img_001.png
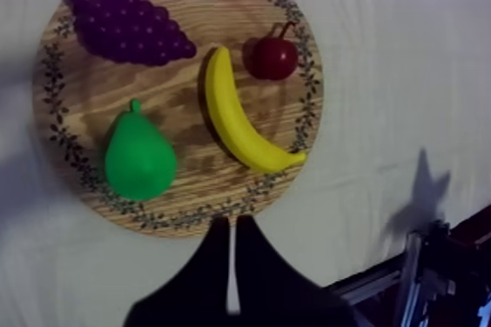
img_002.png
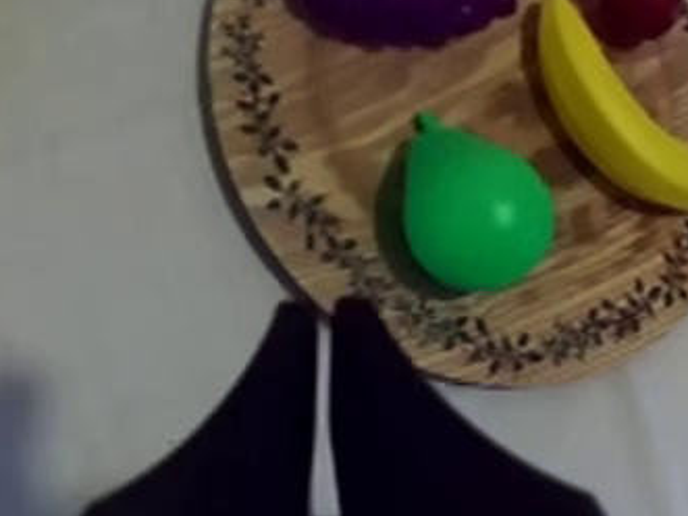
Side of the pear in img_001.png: left.
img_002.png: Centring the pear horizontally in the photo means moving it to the left.
